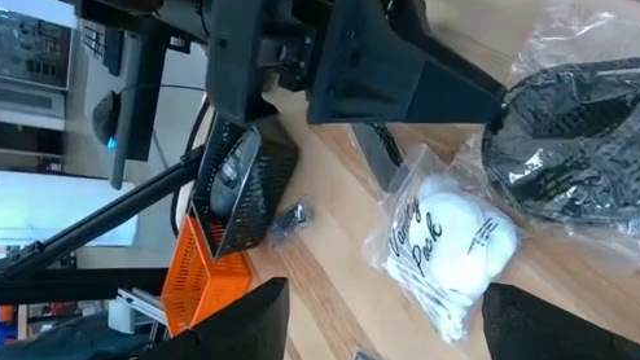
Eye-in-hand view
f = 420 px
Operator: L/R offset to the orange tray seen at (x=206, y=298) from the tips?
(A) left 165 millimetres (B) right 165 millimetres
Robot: (A)
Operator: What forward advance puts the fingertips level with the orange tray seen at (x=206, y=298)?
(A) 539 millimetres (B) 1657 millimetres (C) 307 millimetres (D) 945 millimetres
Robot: (C)
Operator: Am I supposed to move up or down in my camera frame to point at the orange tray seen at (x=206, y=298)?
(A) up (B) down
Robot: (B)
